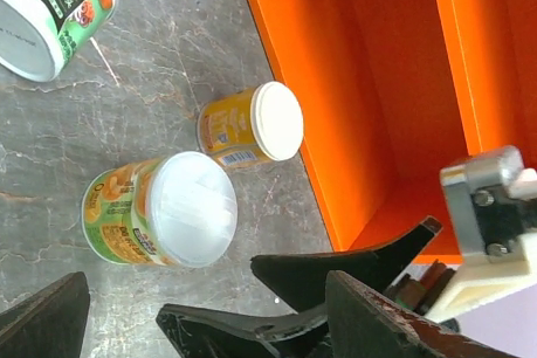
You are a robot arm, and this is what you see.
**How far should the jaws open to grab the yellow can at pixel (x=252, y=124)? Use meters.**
0.063m

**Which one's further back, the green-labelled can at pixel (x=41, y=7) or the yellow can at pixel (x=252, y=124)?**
the yellow can

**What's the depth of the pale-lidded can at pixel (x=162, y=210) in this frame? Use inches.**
10.8in

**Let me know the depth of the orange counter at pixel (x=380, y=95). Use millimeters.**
675mm

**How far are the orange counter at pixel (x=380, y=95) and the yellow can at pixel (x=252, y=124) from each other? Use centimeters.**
39.0cm

